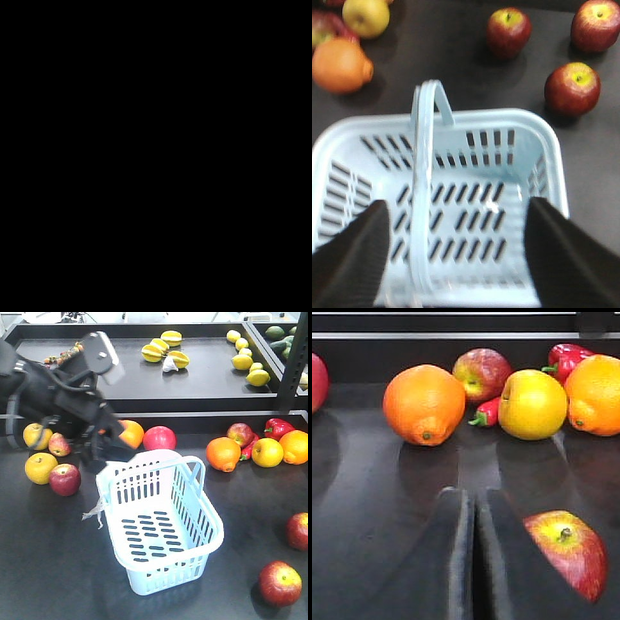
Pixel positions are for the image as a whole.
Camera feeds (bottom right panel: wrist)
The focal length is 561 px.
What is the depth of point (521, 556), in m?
0.09
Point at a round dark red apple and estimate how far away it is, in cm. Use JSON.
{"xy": [565, 555], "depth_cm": 39.7}
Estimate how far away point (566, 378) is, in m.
0.73
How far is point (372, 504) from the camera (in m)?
0.56
